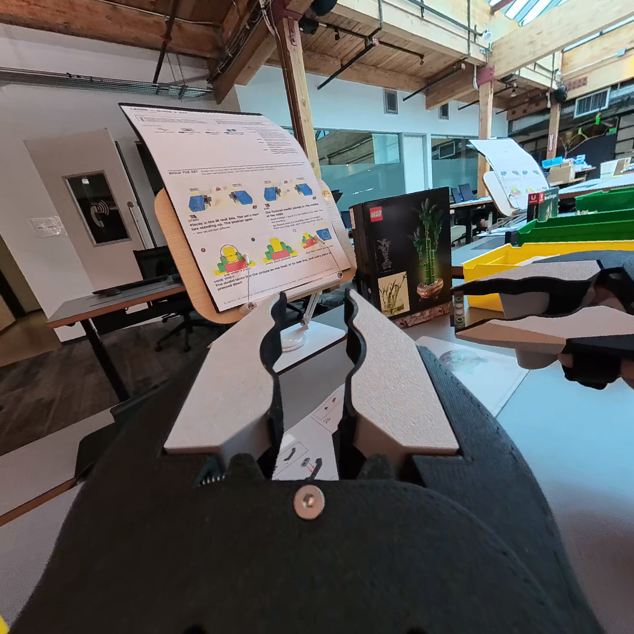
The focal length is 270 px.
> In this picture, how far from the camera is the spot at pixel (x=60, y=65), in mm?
3025 mm.
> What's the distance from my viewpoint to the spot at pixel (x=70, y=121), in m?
3.135 m.
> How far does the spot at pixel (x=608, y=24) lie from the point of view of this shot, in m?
3.891 m.
